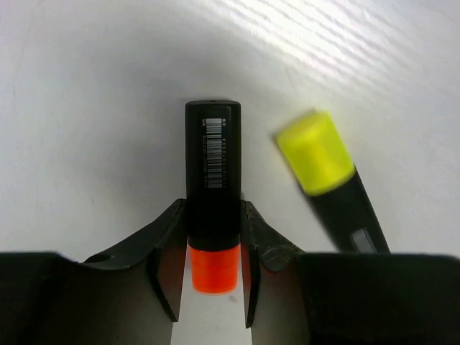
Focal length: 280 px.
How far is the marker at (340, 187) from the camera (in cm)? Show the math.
Actual span ≈ 2.7 cm
Edges: (310, 203), (359, 178)
Span in pixels = √((359 − 310)² + (203 − 178)²) = 55 px
Depth = focal length × actual span / span in pixels = 280 × 2.7 / 55 = 13.7 cm
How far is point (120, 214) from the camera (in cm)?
16.1
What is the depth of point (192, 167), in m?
0.13
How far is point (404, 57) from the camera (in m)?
0.13
